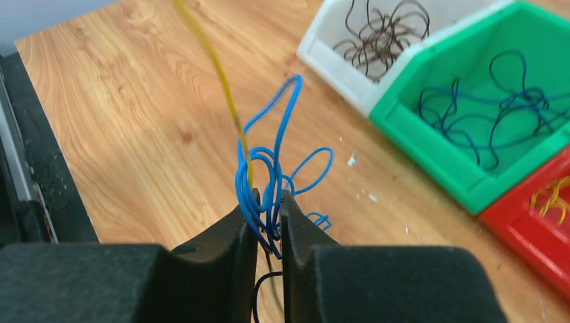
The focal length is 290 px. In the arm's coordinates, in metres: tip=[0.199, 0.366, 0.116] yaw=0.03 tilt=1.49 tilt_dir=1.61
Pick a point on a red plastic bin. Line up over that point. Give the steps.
Red plastic bin: pixel (529, 231)
Where the gripper would land: (282, 259)
Error right in the picture ≈ 0.171 m
Error up in the picture ≈ 0.004 m
Picture right, in the arm's axes = (cos(yaw), sin(yaw)) = (cos(0.03), sin(0.03)) = (1.000, 0.030)
Picture up, in the arm's axes = (-sin(yaw), cos(yaw)) = (-0.030, 1.000)
Move = error right × picture right + error up × picture up = 0.171 × (1.000, 0.030) + 0.004 × (-0.030, 1.000) = (0.171, 0.009) m
Goal = tip + move = (0.199, 0.366) + (0.171, 0.009) = (0.370, 0.375) m
Distance to move = √(0.171² + 0.009²) = 0.171 m
Lined up already (within 0.02 m)? 0.171 ≥ 0.02, so no
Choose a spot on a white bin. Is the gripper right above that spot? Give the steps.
White bin: pixel (454, 13)
Where the gripper would land: (282, 259)
Error right in the picture ≈ 0.198 m
Error up in the picture ≈ 0.253 m
Picture right, in the arm's axes = (cos(yaw), sin(yaw)) = (cos(0.03), sin(0.03)) = (1.000, 0.030)
Picture up, in the arm's axes = (-sin(yaw), cos(yaw)) = (-0.030, 1.000)
Move = error right × picture right + error up × picture up = 0.198 × (1.000, 0.030) + 0.253 × (-0.030, 1.000) = (0.190, 0.259) m
Goal = tip + move = (0.199, 0.366) + (0.190, 0.259) = (0.389, 0.625) m
Distance to move = √(0.190² + 0.259²) = 0.321 m
Lined up (within 0.02 m)? 0.321 ≥ 0.02, so no
